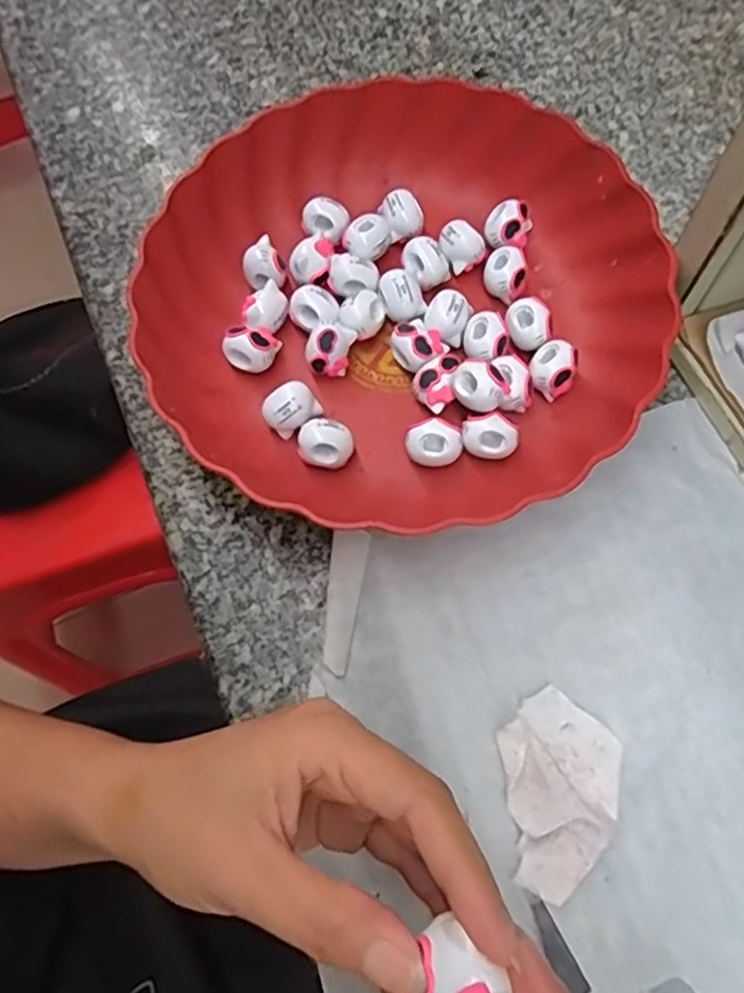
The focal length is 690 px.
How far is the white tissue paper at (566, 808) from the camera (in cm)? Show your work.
Edges: (532, 695), (562, 905)
True size ≈ 8.3 cm
Apparent size = √((562 - 532)² + (905 - 695)²) = 212 px
Depth = focal length × true size / apparent size = 690 × 8.3 / 212 = 27.0 cm
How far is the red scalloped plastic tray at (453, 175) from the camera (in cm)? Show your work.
Edges: (127, 305), (679, 305)
True size ≈ 27.1 cm
Apparent size = 679 - 127 = 552 px
Depth = focal length × true size / apparent size = 690 × 27.1 / 552 = 33.9 cm
